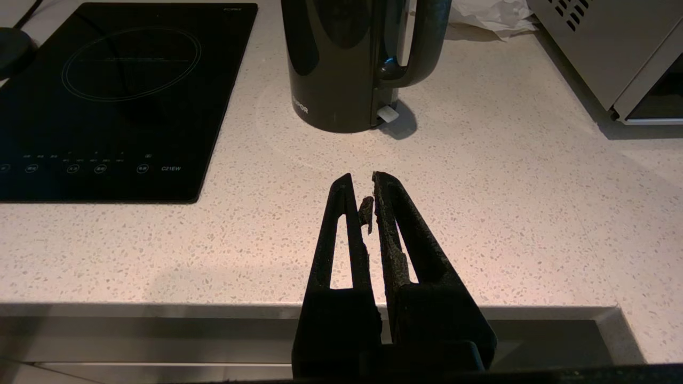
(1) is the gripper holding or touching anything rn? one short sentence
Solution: It doesn't seem to be holding any object, there's just a small dark scrap between the fingertips.
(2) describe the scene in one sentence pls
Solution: A black gripper points at a pale speckled countertop with a black kettle, a black glass cooktop on the left and part of a boxy appliance on the right.
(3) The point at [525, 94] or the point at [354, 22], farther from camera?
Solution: The point at [525, 94]
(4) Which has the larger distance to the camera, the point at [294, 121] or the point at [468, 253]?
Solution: The point at [294, 121]
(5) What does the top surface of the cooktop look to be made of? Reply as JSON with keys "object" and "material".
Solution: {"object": "cooktop", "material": "glass"}
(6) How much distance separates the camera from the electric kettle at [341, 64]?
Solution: 12.4 inches
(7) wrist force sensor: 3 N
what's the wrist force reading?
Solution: 3 N
